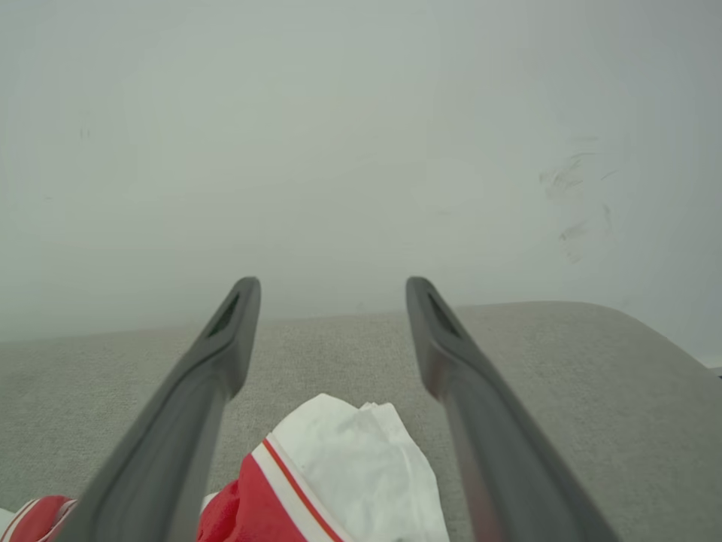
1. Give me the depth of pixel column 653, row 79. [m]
Estimated at 0.531 m.
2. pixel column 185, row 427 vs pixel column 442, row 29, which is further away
Pixel column 442, row 29, it's more distant.
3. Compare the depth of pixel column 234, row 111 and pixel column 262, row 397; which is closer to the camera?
Should be pixel column 262, row 397.
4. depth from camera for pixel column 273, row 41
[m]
It's about 0.492 m away.
